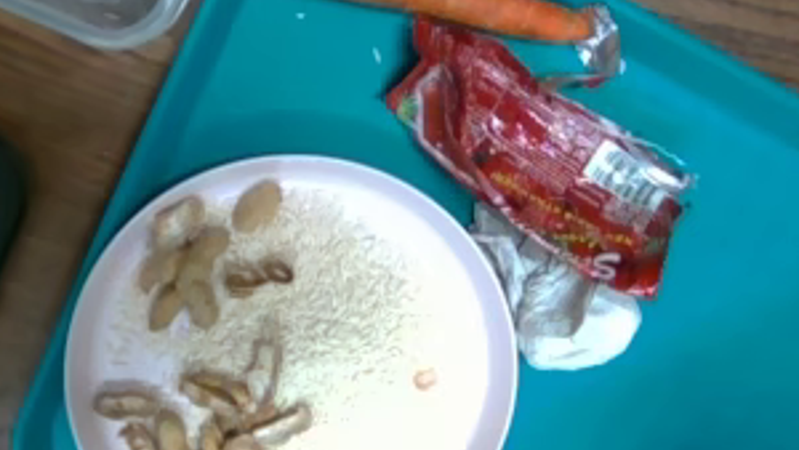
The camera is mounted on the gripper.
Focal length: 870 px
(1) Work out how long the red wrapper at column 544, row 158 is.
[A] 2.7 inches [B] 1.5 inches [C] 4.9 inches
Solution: C
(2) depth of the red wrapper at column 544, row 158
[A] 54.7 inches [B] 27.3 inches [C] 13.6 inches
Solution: C
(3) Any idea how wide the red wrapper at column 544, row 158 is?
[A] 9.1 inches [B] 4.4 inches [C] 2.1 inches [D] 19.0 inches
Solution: C
